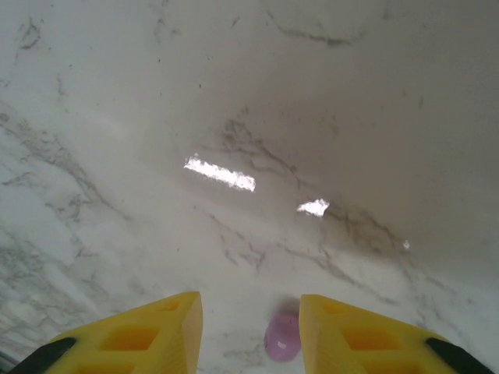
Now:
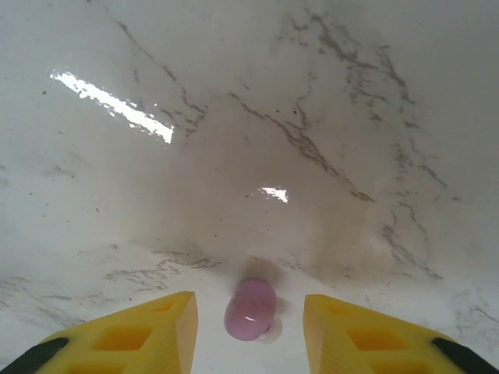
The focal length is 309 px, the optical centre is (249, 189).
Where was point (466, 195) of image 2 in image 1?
[478, 299]
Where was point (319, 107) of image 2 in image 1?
[334, 247]
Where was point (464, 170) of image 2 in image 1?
[464, 280]
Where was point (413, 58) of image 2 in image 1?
[387, 214]
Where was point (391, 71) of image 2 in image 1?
[374, 223]
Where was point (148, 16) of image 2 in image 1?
[224, 211]
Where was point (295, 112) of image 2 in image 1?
[319, 251]
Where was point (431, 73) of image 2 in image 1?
[404, 222]
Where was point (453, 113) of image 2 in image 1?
[433, 243]
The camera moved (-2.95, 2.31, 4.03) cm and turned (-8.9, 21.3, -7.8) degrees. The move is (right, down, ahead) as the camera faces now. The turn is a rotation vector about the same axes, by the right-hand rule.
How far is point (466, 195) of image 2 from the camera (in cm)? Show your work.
Match in image 1: (478, 299)
Lens distortion: small
Without the rotation = (478, 299) rotated by (8.9, -21.3, 7.8) degrees = (318, 251)
Shift in x = 318 − 466 = -148 px
Pixels from centre = 318 − 249 = 69 px
Depth = (focal length × move right − pixels from centre × move ahead) / shift = (309 × (-2.95) − 69 × 4.03) / (-148) = (-911.55 − 278.07) / (-148) = -1189.62 / (-148) = 8.0 cm
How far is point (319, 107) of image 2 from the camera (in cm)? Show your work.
Match in image 1: (334, 247)
Lens distortion: small
Without the rotation = (334, 247) rotated by (8.9, -21.3, 7.8) degrees = (212, 200)
Shift in x = 212 − 319 = -107 px
Pixels from centre = 212 − 249 = -37 px
Depth = (focal length × move right − pixels from centre × move ahead) / shift = (309 × (-2.95) − (-37) × 4.03) / (-107) = (-911.55 − (-149.11)) / (-107) = -762.44 / (-107) = 7.1 cm
